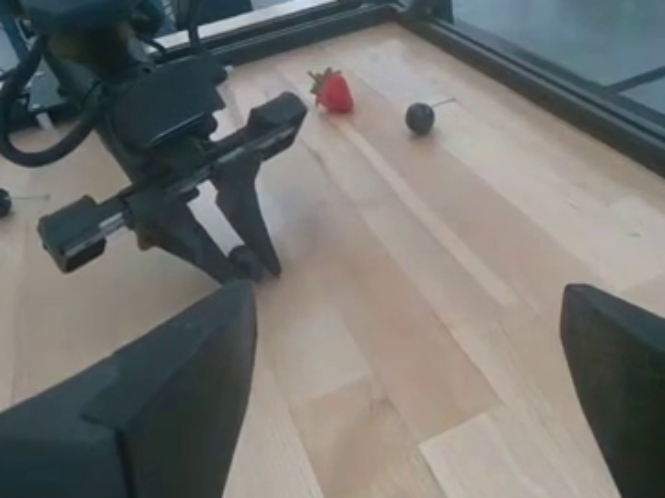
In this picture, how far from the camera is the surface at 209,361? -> 3.4 inches
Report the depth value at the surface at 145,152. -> 13.1 inches
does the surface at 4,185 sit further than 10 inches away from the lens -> yes
